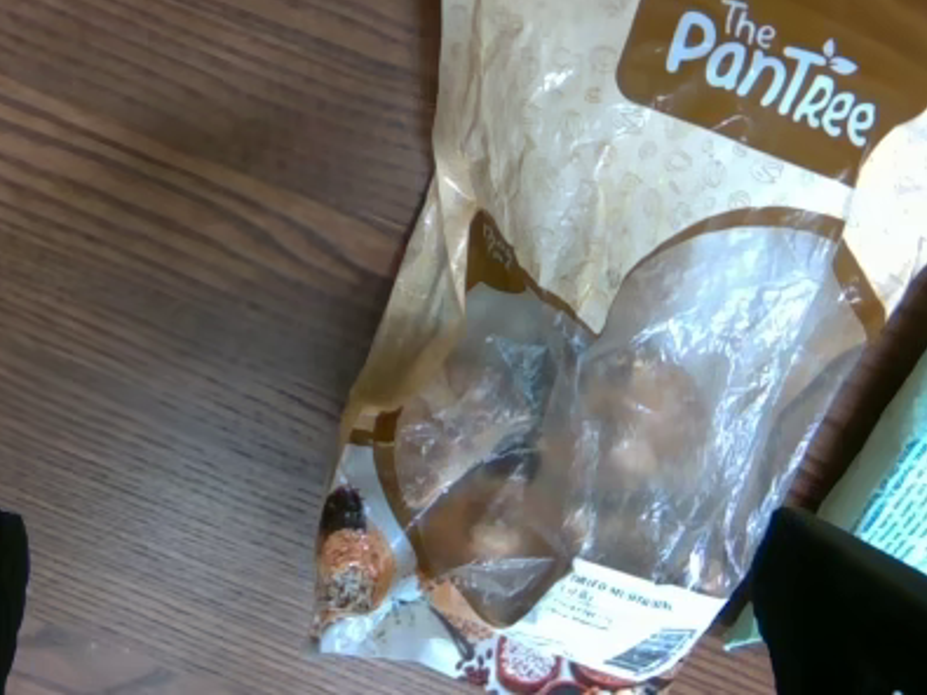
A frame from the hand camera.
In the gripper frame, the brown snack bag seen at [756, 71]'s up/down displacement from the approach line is 0.041 metres up.
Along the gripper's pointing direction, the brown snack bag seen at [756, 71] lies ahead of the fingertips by 0.090 metres.
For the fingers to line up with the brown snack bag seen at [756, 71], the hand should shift 0.080 metres right.
